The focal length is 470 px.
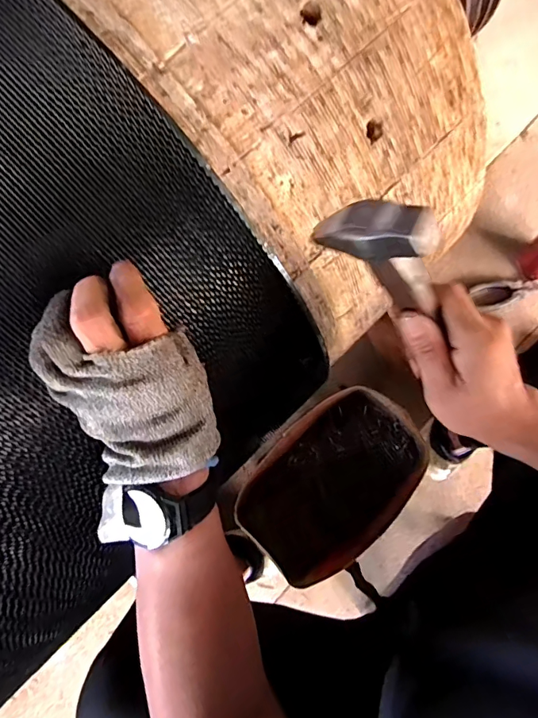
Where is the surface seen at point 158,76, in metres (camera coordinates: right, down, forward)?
(-0.073, -0.186, 0.309)

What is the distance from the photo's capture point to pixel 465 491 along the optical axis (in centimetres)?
87.1

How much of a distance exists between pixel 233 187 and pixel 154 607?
30.3cm

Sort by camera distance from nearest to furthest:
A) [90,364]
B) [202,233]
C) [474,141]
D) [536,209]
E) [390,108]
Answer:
[90,364] < [202,233] < [390,108] < [474,141] < [536,209]

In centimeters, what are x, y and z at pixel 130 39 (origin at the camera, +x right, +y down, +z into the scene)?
(-9.0, -20.9, 30.5)

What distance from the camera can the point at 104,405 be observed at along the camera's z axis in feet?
0.877

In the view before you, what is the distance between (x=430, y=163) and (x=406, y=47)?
0.304ft

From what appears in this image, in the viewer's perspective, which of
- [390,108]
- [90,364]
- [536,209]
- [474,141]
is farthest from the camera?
[536,209]

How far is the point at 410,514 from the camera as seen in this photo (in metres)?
0.871

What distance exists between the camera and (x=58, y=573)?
399 mm

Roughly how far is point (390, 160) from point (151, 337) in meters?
0.259

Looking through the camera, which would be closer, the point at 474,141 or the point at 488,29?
the point at 474,141

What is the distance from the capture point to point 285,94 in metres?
0.334

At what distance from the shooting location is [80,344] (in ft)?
0.836

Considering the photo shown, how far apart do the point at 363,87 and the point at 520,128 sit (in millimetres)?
876

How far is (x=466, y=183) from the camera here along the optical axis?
46.5 centimetres

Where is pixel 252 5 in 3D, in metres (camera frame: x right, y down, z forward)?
(-0.011, -0.241, 0.319)

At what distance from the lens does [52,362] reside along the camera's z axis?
0.860 feet

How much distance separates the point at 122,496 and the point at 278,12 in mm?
350

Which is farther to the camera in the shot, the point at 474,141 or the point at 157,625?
the point at 474,141

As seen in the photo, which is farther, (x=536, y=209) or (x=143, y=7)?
(x=536, y=209)

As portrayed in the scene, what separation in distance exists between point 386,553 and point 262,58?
815 mm

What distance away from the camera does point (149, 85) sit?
1.010ft
